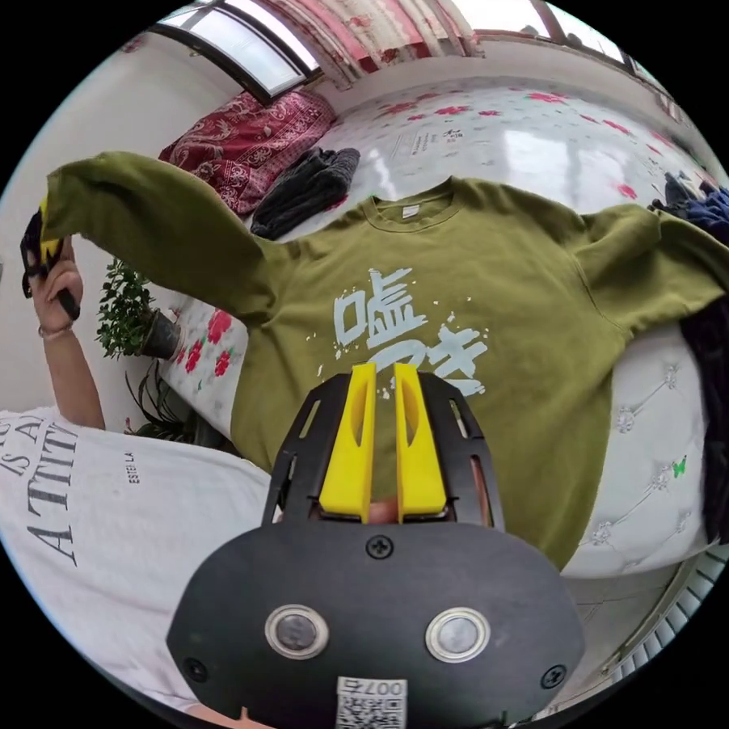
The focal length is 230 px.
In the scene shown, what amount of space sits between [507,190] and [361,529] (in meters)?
0.552

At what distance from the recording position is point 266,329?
0.527 metres

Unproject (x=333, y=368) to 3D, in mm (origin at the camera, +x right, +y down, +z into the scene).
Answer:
(-56, 8, 406)

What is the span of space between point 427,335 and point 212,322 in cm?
88.5

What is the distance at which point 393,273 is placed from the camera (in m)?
0.410

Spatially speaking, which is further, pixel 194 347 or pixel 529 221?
pixel 194 347

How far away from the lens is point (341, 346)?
0.412 m

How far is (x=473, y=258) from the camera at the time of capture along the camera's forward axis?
34.5cm

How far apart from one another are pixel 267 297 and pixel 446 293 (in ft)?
1.349

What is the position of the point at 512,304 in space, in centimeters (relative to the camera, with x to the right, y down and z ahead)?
(22.2, -9.1, 29.1)

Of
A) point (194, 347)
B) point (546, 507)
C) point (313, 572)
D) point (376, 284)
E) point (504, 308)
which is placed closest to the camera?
point (313, 572)

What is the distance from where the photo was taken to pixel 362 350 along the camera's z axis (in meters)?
0.387

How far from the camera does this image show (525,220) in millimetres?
307

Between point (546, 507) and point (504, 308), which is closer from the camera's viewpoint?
point (546, 507)

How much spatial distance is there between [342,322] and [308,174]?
0.569m

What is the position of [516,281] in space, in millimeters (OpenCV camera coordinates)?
(239, -132, 296)

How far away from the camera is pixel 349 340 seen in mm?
406

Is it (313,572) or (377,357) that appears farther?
(377,357)

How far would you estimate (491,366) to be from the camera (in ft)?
0.926

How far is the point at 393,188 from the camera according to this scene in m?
0.532

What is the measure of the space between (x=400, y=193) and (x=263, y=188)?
105.2 centimetres

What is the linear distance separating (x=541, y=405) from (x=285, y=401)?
0.434 meters

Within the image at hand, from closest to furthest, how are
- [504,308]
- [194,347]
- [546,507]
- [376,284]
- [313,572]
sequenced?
[313,572]
[546,507]
[504,308]
[376,284]
[194,347]
